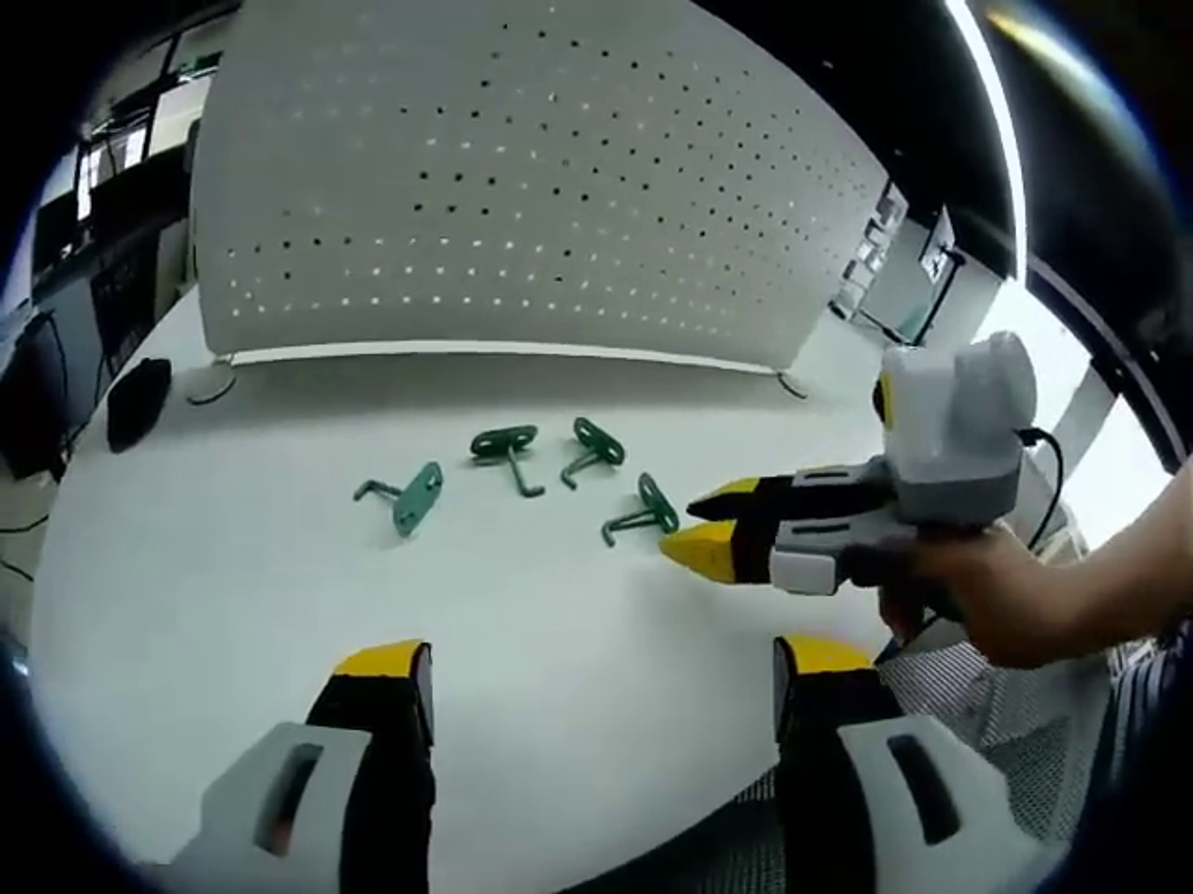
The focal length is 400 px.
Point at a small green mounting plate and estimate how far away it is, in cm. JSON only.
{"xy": [589, 436], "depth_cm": 27.2}
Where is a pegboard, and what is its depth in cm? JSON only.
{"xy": [562, 172], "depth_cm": 24.5}
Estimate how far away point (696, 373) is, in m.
0.443
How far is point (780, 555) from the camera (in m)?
0.159
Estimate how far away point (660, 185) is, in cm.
28.0
